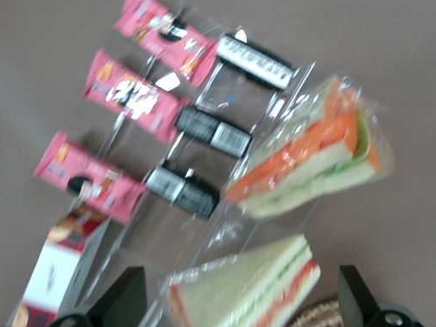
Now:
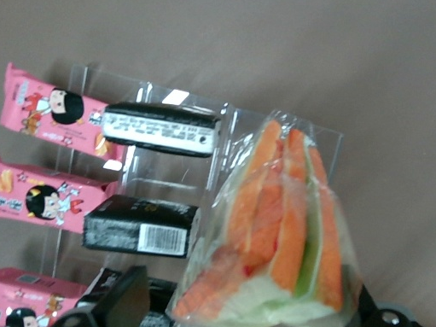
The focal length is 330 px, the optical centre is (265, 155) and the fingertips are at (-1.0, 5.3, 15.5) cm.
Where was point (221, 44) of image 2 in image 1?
[292, 21]
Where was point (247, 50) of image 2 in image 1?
[312, 32]
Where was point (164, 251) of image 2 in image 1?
[229, 149]
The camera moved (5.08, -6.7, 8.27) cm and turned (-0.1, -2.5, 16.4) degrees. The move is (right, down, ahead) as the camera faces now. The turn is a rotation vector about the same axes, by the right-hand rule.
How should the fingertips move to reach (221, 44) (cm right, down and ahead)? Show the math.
Match in image 1: (292, 21)
Lens distortion: small
Corrected for the turn = (292, 21) rotated by (0.1, 2.5, -16.4) degrees = (267, 16)
Disparity in x = 267 - 221 = 46 px
Pixels from centre = 267 - 265 = 2 px
Depth = (focal length * move right - pixels from centre * move ahead) / disparity = (330 * 5.08 - 2 * 8.27) / 46 = (1676.4 - 16.54) / 46 = 1659.86 / 46 = 36.1 cm
Right of the camera = (x - centre x) * depth / focal length = (221 - 265) * 36.1 / 330 = -4.8 cm
Down from the camera = (y - centre y) * depth / focal length = (44 - 155) * 36.1 / 330 = -12.1 cm
From the fingertips = (right, down, depth) - fingertips = (-4.8, -12.1, 36.1) - (-1.0, 5.3, 15.5) = (-3.8, -17.4, 20.6) cm
Between the fingers? no
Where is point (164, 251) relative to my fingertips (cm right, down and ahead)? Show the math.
Match in image 1: (229, 149)
Lens distortion: small
Corrected for the turn = (229, 149) rotated by (0.1, 2.5, -16.4) degrees = (243, 157)
Disparity in y = 157 - 251 = -94 px
Pixels from centre = 157 - 155 = 2 px
Depth = (focal length * move down - pixels from centre * move ahead) / disparity = (330 * (-6.7) - 2 * 8.27) / (-94) = (-2211 - 16.54) / (-94) = -2227.54 / (-94) = 23.7 cm
Right of the camera = (x - centre x) * depth / focal length = (164 - 265) * 23.7 / 330 = -7.3 cm
Down from the camera = (y - centre y) * depth / focal length = (251 - 155) * 23.7 / 330 = 6.9 cm
From the fingertips = (right, down, depth) - fingertips = (-7.3, 6.9, 23.7) - (-1.0, 5.3, 15.5) = (-6.3, 1.6, 8.2) cm
Between the fingers? no
